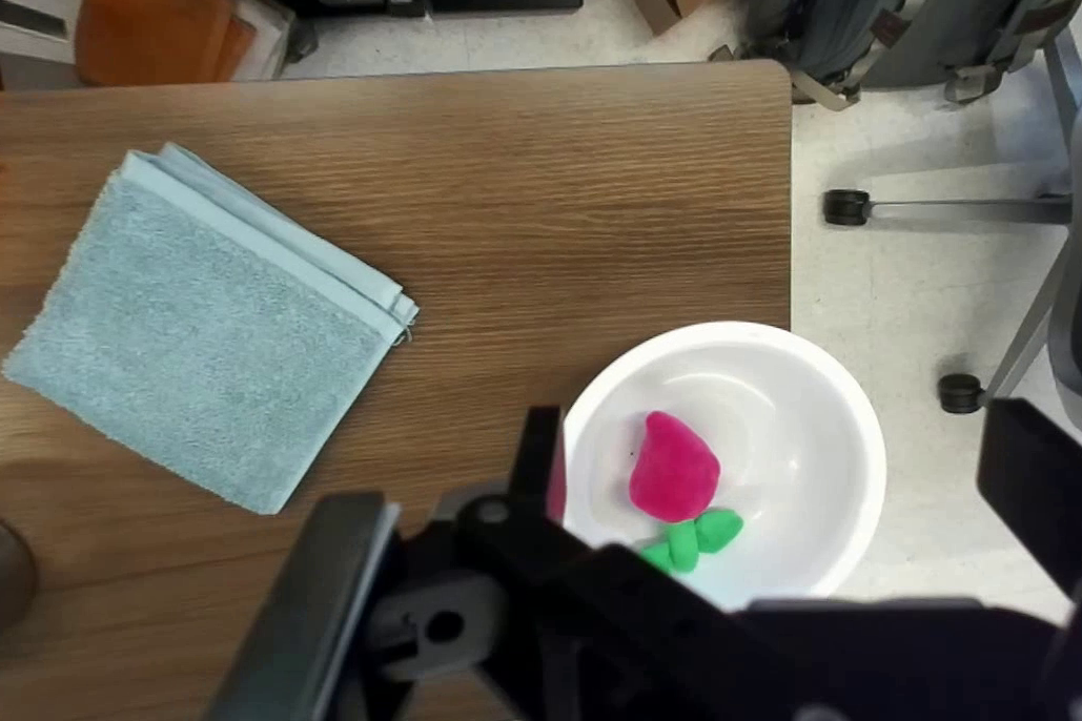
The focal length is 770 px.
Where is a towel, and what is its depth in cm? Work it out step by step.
Pixel: (210, 335)
Endpoints: (143, 454), (282, 214)
Size in the image = √((282 - 143)² + (454 - 214)²) = 277 px
Real size ≈ 16.5 cm
Distance = focal length × real size / size in the image = 770 × 16.5 / 277 = 45.9 cm
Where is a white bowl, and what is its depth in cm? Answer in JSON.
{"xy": [739, 377], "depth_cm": 50.3}
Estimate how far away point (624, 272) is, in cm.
49.7
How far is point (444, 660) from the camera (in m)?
0.11
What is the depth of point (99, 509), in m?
0.49
